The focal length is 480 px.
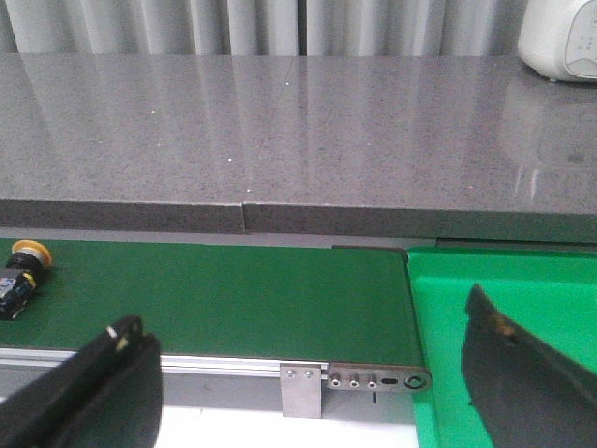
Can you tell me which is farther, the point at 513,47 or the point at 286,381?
the point at 513,47

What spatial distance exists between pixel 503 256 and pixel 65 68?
0.920 metres

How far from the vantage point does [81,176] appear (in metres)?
0.597

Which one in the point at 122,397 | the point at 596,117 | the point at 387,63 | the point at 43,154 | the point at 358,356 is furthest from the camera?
the point at 387,63

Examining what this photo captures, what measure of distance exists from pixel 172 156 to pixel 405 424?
1.430 ft

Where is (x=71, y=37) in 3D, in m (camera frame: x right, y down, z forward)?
(-0.528, -0.434, 1.108)

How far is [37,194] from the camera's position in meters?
0.564

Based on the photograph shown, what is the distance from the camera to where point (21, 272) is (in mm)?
452

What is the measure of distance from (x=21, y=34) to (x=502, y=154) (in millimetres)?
1059

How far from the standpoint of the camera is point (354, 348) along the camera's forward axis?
1.296 feet

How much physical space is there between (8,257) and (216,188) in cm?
22.8

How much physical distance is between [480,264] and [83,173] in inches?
19.54

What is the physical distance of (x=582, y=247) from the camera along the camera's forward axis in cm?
54.1

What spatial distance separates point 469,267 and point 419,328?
6.74 inches

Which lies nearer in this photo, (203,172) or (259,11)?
(203,172)

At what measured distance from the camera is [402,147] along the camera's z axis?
654 mm

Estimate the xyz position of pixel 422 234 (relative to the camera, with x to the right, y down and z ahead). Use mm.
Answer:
(140, 12, 539)

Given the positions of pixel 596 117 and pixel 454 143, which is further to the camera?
pixel 596 117

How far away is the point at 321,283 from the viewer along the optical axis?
1.505 feet

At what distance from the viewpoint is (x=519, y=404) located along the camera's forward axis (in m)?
0.090

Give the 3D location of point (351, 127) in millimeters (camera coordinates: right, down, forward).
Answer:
(80, -146, 716)

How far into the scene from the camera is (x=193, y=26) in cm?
107.0

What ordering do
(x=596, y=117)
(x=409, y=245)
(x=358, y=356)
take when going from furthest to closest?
(x=596, y=117) → (x=409, y=245) → (x=358, y=356)
